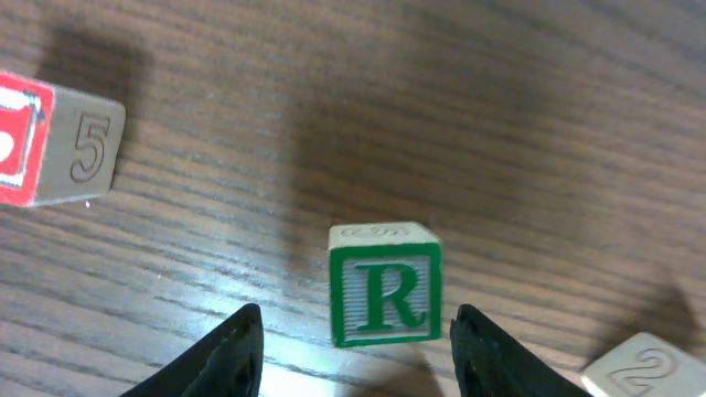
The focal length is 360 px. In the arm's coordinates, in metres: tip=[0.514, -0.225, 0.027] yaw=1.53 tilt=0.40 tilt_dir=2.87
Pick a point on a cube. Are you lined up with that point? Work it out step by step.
Cube: at (383, 254)
Spot straight below the gripper: (352, 325)
Error right in the image ≈ 0.007 m
Error up in the image ≈ 0.020 m
Image right, in the arm's axes = (cos(yaw), sin(yaw)) = (cos(1.53), sin(1.53)) = (0.041, 0.999)
Image up, in the arm's axes = (-sin(yaw), cos(yaw)) = (-0.999, 0.041)
Move = error right × image right + error up × image up = 0.007 × (0.041, 0.999) + 0.020 × (-0.999, 0.041) = (-0.020, 0.008) m
New position = tip + move = (0.514, -0.225) + (-0.020, 0.008) = (0.494, -0.217) m
Length of the move = √((-0.020)² + 0.008²) = 0.022 m
Lined up (within 0.02 m)? 0.022 ≥ 0.02, so no
